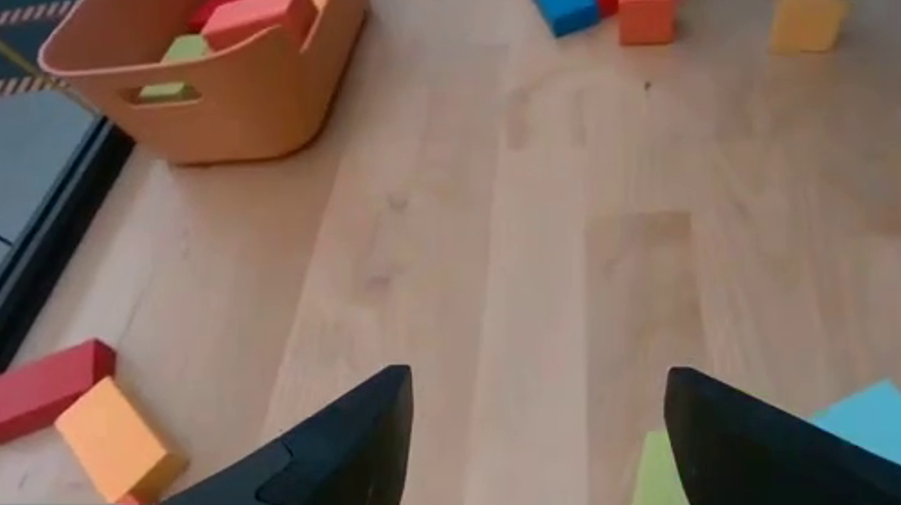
Image vertical correction to aim the jaws at the tan block seen at (133,466):
Down
hand lateral shift for the tan block seen at (133,466):
0.156 metres left
TCP to the tan block seen at (133,466) along tool axis:
0.103 metres
